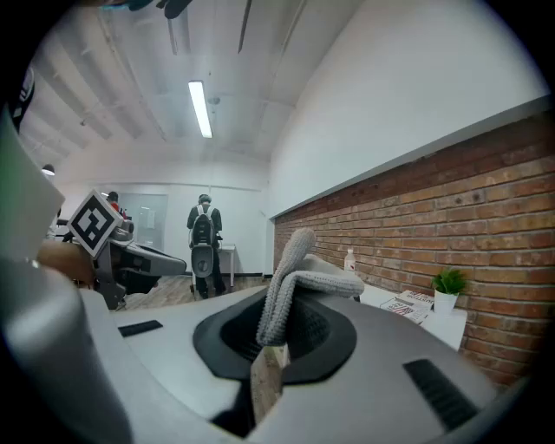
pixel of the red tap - can't see any red tap
